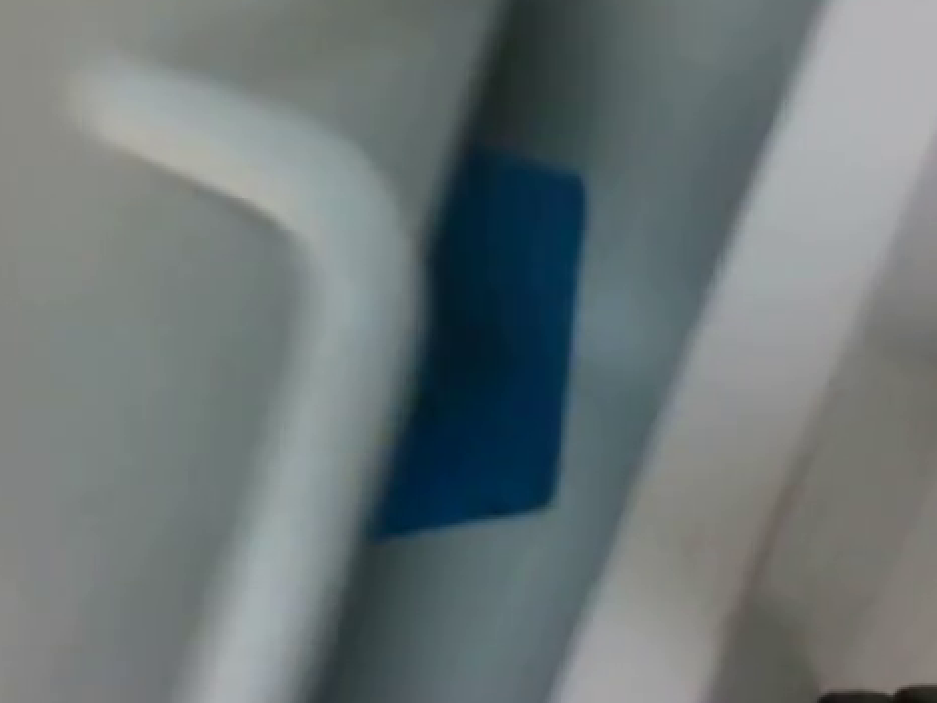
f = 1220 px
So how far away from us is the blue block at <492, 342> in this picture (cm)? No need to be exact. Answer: ~18 cm.
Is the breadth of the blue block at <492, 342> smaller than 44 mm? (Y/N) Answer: Y.
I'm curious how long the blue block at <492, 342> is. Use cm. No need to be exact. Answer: ~6 cm.
